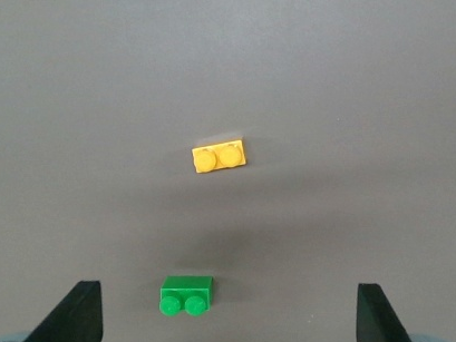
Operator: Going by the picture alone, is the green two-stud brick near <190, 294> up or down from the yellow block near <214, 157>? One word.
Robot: down
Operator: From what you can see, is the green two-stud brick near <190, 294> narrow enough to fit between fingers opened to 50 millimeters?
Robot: no
